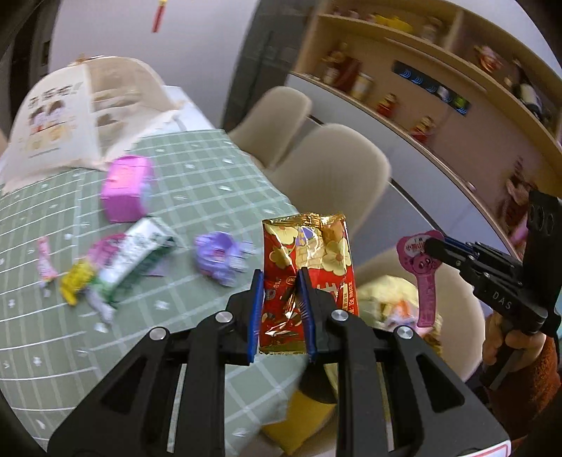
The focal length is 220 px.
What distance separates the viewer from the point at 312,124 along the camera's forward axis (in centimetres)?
110.9

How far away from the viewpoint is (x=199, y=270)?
0.970 feet

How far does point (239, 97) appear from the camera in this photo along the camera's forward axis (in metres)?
1.672

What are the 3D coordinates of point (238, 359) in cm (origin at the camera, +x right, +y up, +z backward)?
(-1.4, -4.7, -6.4)

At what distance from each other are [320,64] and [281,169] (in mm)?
864

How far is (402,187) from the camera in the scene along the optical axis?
81.1 cm

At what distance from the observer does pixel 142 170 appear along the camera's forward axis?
286 mm

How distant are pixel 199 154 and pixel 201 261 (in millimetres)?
324

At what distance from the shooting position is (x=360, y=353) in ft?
0.186

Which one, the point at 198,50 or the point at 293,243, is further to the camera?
the point at 198,50

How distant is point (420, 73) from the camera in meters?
0.743

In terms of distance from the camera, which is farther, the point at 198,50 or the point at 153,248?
the point at 198,50

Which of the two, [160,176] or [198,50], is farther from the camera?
[198,50]

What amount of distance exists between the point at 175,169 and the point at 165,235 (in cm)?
22.1

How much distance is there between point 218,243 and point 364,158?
1.958ft

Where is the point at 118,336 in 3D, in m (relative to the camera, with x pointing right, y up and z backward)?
(-0.199, -0.140, -0.185)

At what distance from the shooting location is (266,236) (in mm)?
119
